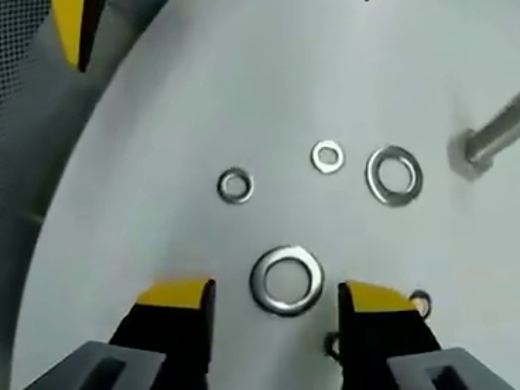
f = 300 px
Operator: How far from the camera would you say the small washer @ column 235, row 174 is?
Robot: 156mm
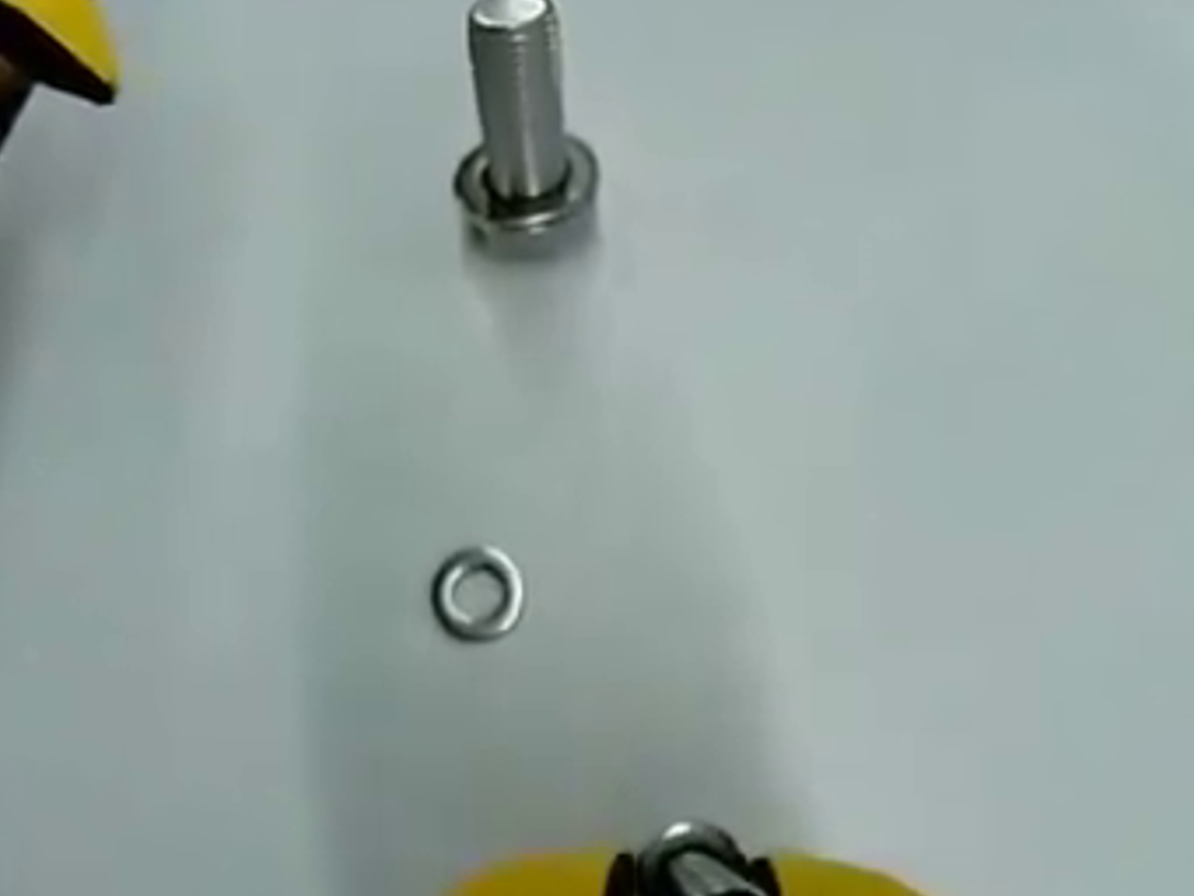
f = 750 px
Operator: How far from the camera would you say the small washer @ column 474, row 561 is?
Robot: 150mm
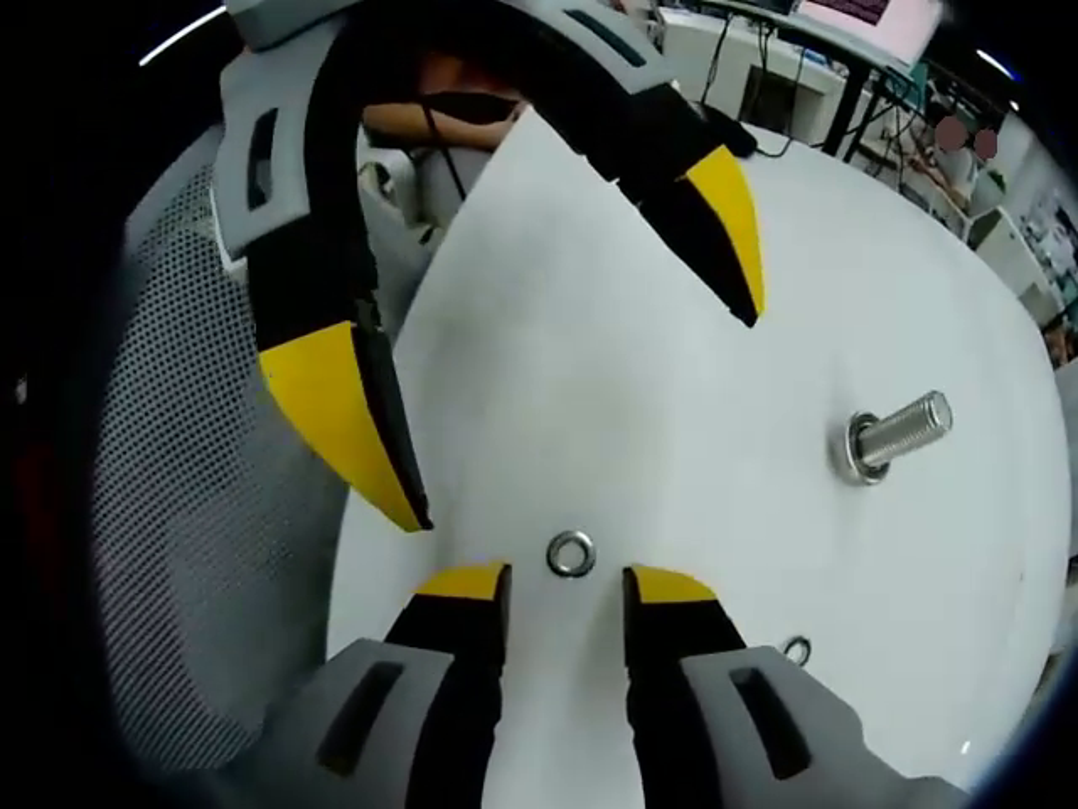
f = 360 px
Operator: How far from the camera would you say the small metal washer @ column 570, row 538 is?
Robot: 135mm
